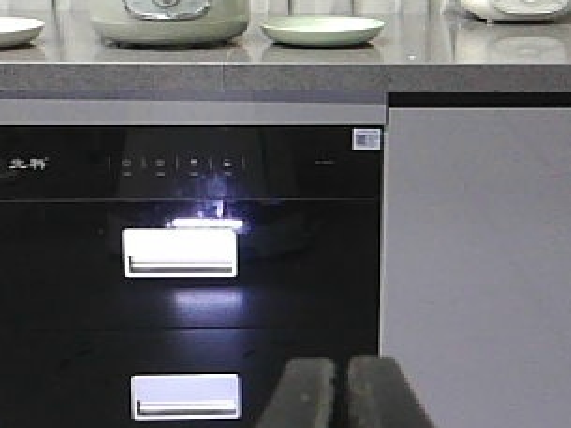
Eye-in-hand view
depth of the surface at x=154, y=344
That's 1.41 m.

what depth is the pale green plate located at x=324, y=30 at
The pale green plate located at x=324, y=30 sits about 1.36 m away.

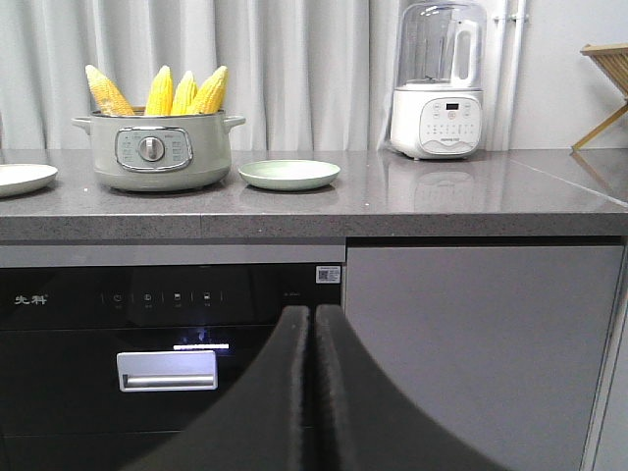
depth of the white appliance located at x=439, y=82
That's 1.17 m.

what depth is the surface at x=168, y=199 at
The surface at x=168, y=199 sits about 0.81 m away.

